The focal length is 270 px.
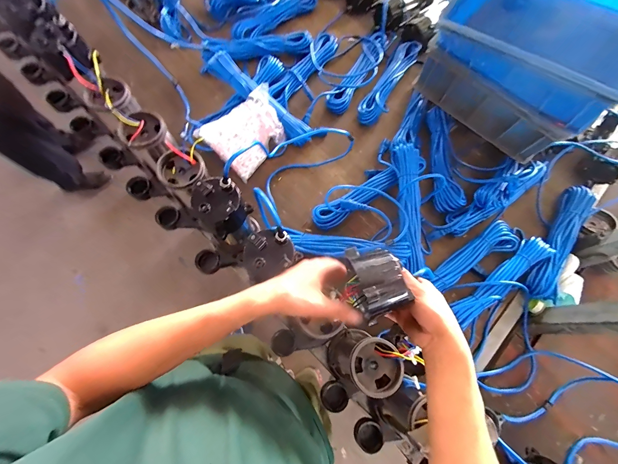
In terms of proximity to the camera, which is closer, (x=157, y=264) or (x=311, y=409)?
(x=311, y=409)

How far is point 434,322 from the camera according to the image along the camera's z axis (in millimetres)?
348

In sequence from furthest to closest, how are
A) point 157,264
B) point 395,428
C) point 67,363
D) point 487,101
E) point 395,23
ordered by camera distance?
point 157,264
point 395,23
point 487,101
point 395,428
point 67,363

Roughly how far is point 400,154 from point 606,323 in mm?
535

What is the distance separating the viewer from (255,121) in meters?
0.740

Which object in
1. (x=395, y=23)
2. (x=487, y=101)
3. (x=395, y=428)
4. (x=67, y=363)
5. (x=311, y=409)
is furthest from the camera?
(x=395, y=23)

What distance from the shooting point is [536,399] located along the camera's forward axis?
0.649 meters

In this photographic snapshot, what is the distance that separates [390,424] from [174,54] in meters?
1.205

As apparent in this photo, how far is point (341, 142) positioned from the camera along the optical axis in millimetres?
807

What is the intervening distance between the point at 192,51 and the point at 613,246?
4.343 ft

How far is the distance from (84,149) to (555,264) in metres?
2.081

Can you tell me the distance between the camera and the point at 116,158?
0.695m

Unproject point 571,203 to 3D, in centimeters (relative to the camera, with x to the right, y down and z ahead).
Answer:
(72.6, -7.8, 74.9)

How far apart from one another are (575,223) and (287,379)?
845 millimetres

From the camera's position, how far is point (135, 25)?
79.5cm

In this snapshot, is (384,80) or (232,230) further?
(384,80)

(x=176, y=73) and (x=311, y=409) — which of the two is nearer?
(x=311, y=409)

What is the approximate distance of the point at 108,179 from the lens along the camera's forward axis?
1.554m

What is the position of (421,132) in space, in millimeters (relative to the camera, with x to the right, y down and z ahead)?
(366, -325, 883)

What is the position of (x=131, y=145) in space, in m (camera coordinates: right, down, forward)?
(-0.357, -0.175, 0.544)

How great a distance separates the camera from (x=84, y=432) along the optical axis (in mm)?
237

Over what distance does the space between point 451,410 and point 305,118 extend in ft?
2.467

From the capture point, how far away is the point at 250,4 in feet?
3.041
